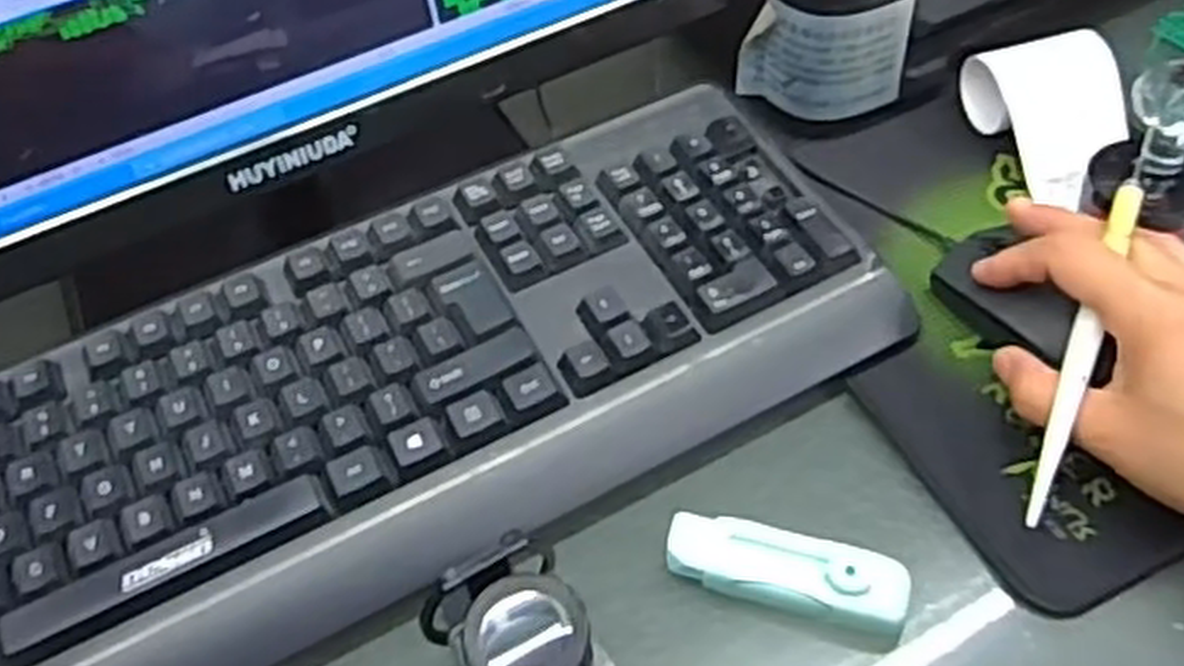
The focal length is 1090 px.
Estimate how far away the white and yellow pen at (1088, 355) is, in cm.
39.9
